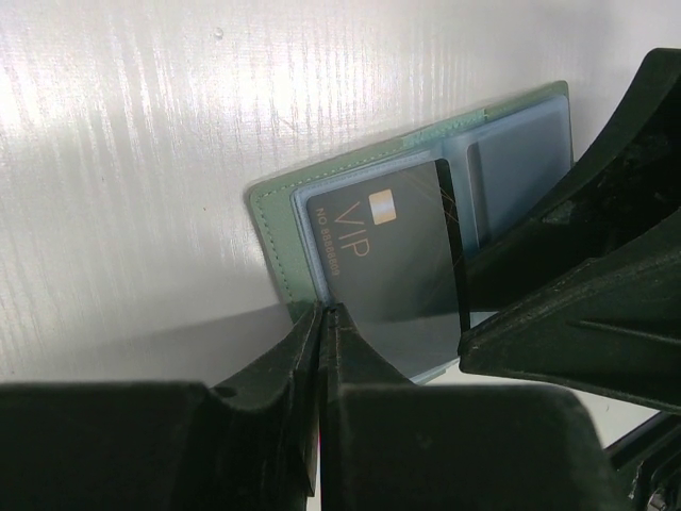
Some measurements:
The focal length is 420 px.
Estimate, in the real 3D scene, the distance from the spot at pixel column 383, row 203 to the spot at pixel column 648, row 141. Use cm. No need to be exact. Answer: approx 9 centimetres
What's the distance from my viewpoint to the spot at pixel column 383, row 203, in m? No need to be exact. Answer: It's 0.15 metres away.
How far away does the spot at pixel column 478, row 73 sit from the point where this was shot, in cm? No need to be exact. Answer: 17 centimetres.
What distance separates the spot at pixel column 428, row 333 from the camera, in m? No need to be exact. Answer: Roughly 0.17 metres.
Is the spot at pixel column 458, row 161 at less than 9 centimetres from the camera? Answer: no
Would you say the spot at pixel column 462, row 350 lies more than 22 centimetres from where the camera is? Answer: no
